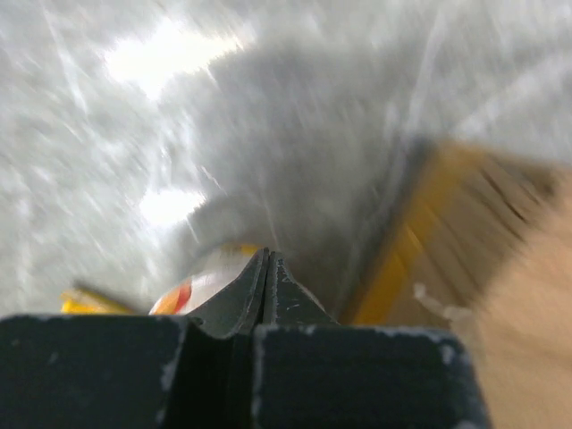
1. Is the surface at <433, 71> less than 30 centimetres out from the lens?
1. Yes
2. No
1
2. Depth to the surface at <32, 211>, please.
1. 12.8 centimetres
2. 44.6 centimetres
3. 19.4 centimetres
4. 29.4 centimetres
3
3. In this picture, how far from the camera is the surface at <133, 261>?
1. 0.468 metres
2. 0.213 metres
2
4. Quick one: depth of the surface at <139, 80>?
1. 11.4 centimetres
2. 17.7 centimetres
2
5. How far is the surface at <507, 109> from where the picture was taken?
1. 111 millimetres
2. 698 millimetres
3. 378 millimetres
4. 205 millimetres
4
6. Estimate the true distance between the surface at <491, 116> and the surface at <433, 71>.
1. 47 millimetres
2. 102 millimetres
1
